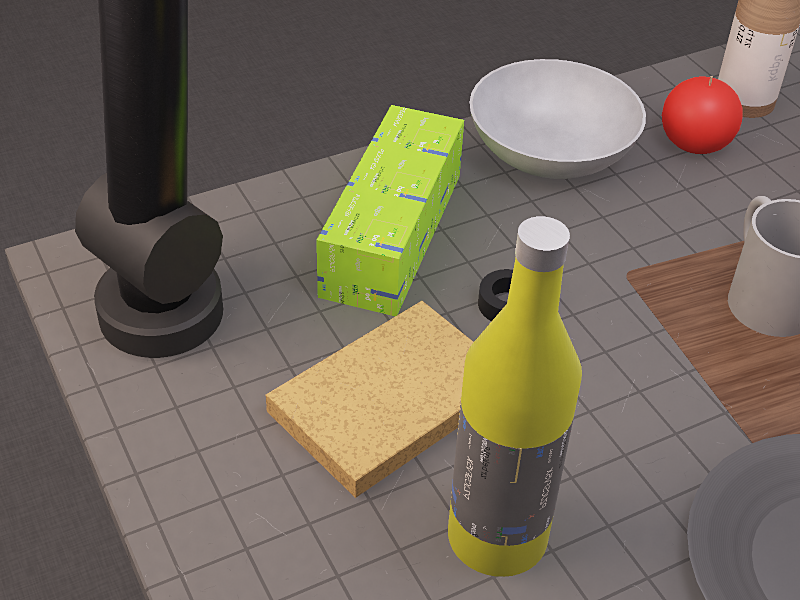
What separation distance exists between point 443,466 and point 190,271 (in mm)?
262

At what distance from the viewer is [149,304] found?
3.271 feet

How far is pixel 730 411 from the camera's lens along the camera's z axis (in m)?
0.991

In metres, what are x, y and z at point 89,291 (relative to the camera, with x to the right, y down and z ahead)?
(-0.281, -0.008, 1.070)

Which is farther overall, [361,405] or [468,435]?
[361,405]

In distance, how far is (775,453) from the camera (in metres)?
0.941

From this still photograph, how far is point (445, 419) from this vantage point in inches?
37.26

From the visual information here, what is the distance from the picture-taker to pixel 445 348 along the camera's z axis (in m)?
1.002

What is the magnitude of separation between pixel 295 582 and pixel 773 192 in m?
0.651

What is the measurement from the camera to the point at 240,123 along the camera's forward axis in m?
2.384

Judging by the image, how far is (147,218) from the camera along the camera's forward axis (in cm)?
93.5

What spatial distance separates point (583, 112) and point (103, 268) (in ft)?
1.739

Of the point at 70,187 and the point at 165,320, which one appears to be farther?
the point at 70,187

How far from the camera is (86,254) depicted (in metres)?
1.106

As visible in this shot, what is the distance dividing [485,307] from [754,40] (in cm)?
44.2

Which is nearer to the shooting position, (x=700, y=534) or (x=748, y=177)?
(x=700, y=534)

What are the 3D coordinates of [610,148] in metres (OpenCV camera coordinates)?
(0.218, -0.157, 1.226)

